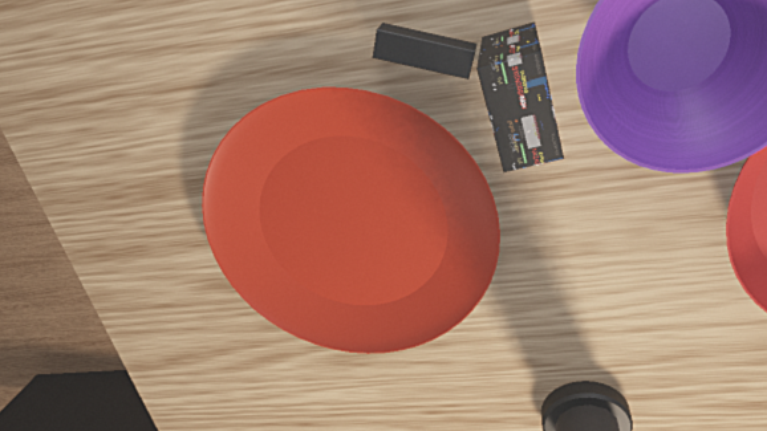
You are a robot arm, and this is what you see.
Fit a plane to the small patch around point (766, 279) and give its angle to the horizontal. 41°.
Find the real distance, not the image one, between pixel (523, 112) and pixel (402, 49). 115 mm.
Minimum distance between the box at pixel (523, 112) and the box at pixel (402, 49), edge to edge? 5 mm.
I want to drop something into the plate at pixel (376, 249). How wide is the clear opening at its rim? 267 mm.
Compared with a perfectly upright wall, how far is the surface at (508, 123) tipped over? 90°.
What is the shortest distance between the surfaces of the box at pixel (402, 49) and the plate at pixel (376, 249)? 28 mm.
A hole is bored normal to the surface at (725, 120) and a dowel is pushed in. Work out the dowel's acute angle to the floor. 37°.
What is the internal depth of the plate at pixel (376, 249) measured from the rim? 17 mm.
